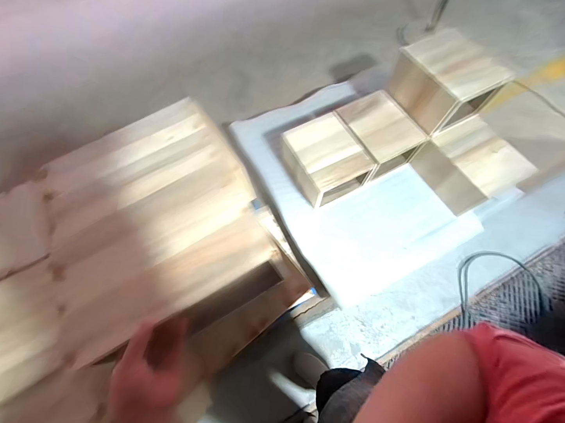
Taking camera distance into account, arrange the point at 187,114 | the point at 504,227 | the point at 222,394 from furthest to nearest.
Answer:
1. the point at 504,227
2. the point at 222,394
3. the point at 187,114

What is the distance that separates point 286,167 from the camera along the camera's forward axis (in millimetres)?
1367

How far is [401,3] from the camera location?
1975 millimetres

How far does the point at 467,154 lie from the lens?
44.18 inches

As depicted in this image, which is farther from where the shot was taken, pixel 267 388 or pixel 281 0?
pixel 281 0

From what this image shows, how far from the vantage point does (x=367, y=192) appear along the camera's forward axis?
1.28 meters

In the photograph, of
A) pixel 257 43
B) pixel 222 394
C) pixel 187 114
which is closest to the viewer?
pixel 187 114

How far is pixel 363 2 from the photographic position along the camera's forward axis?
2.09m

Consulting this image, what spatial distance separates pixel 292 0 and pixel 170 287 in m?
2.77

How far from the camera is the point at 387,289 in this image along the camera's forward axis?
1211 millimetres

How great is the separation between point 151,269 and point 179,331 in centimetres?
9.7

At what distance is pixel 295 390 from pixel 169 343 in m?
1.06

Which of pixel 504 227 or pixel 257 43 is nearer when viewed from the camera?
pixel 504 227

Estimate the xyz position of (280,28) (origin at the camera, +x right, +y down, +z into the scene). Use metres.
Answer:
(-0.016, -1.674, 2.196)

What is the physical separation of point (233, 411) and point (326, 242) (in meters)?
0.89

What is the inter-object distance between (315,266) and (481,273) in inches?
33.29

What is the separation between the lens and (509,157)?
110.2cm

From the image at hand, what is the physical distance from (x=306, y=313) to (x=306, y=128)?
937 millimetres

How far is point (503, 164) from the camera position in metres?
1.13

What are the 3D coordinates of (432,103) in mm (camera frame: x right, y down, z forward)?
(668, -483, 1072)

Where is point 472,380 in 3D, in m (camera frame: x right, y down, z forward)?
(0.162, 0.144, 0.205)

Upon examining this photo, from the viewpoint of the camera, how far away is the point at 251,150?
1372mm

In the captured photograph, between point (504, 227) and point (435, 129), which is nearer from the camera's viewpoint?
point (435, 129)
